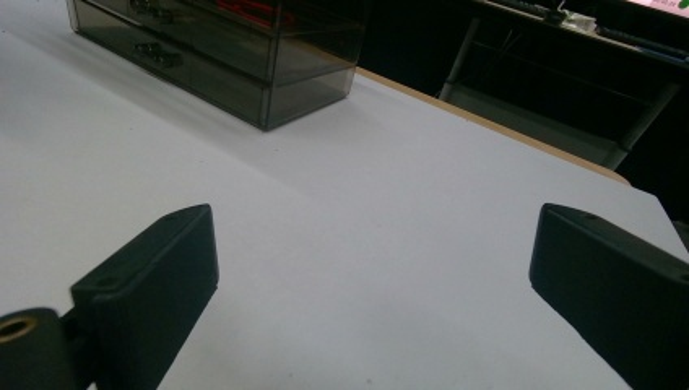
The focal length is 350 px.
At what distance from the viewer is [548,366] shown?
159mm

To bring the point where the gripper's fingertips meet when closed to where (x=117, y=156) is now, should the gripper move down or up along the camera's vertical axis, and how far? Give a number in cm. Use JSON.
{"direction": "up", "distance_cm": 2.9}

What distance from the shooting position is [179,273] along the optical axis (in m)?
0.07

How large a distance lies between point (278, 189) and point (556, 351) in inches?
6.65

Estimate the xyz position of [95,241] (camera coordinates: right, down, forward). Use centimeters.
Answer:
(-11.0, 2.0, 15.5)

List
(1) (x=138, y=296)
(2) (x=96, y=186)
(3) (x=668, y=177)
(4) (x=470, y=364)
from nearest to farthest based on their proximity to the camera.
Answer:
(1) (x=138, y=296), (4) (x=470, y=364), (2) (x=96, y=186), (3) (x=668, y=177)

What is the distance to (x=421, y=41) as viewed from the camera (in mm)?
1607

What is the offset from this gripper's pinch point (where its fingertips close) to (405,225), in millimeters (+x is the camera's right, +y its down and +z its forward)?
(29, 12, 106)

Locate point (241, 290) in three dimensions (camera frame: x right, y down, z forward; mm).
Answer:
(-44, 41, 153)

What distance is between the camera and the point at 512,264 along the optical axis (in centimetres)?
21.2

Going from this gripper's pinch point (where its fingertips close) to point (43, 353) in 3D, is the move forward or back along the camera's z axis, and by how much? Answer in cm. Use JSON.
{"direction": "back", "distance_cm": 6.8}

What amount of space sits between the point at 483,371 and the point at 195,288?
0.422ft

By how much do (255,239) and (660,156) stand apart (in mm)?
1838

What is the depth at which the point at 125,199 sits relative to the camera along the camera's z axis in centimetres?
18.0

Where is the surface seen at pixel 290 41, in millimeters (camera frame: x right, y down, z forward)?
(-38, -108, 247)

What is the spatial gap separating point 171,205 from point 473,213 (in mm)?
192

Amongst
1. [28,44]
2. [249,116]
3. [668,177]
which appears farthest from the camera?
[668,177]

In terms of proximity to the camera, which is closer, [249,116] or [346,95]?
[249,116]

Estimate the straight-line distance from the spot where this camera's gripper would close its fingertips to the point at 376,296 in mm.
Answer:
69

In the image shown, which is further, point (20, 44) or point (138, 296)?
point (20, 44)

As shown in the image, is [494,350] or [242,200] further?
[242,200]

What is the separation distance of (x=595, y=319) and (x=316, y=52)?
0.26m

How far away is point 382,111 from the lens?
36.3 centimetres

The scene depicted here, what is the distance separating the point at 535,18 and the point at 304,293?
3.912ft

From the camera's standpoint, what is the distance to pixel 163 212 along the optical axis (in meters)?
0.18

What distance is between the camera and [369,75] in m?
0.52

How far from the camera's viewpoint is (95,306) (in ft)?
0.17
